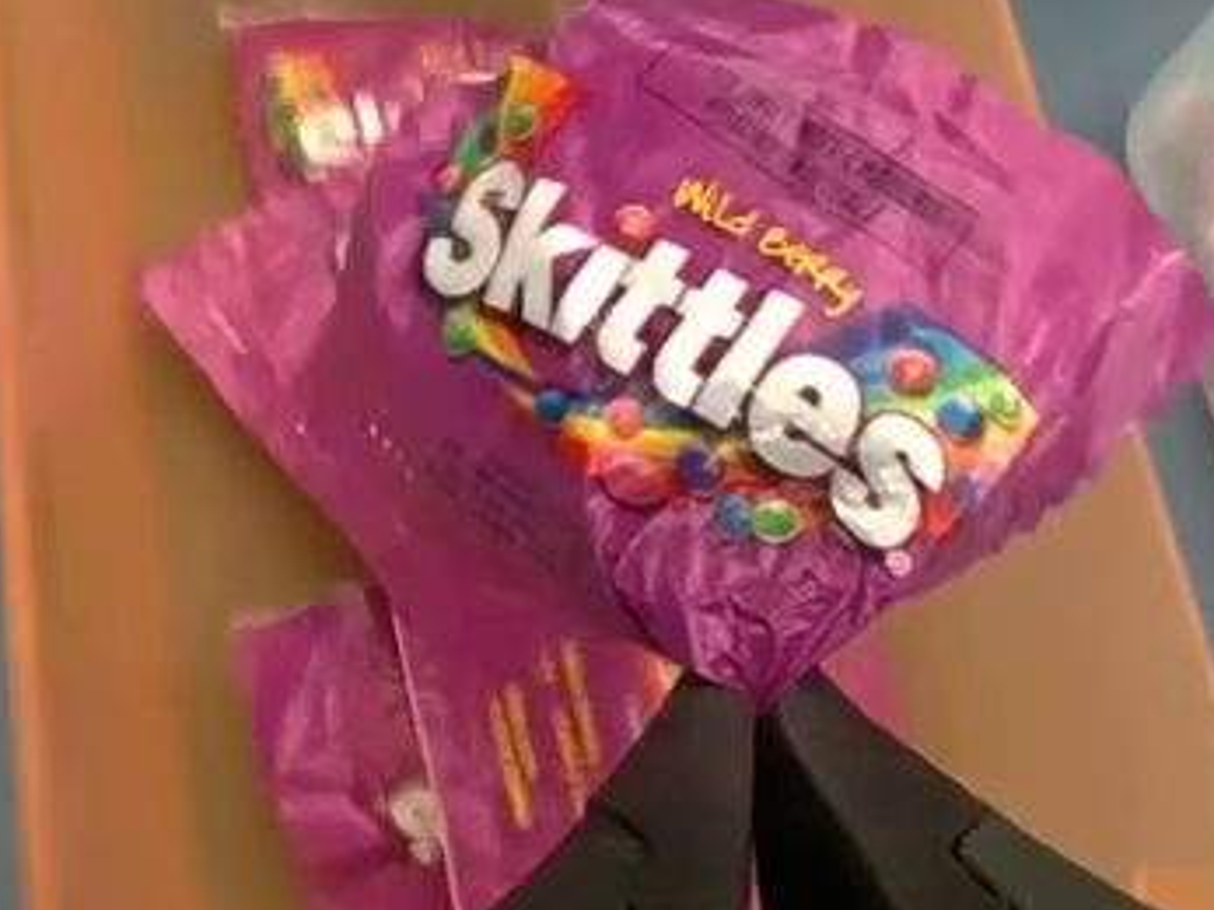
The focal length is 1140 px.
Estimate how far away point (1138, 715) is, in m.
0.140
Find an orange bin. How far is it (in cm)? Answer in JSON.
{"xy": [166, 537], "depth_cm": 16.6}
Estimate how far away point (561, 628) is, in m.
0.170
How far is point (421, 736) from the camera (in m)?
0.163
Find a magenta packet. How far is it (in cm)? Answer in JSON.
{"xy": [764, 316], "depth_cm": 10.2}
